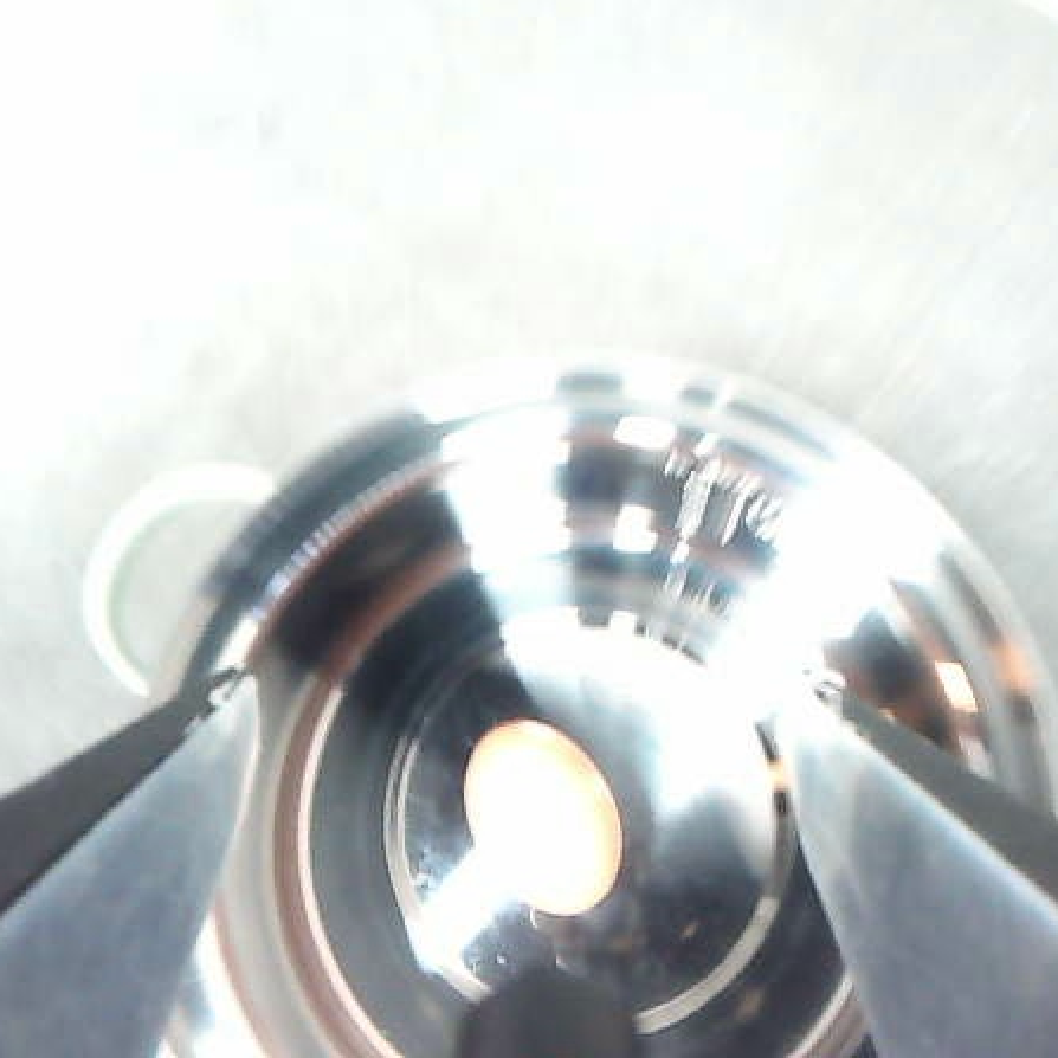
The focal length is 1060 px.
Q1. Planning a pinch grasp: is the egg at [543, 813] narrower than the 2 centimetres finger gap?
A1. no

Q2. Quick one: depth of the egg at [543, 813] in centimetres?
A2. 36.2 centimetres

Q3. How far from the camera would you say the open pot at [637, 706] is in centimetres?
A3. 36.9 centimetres

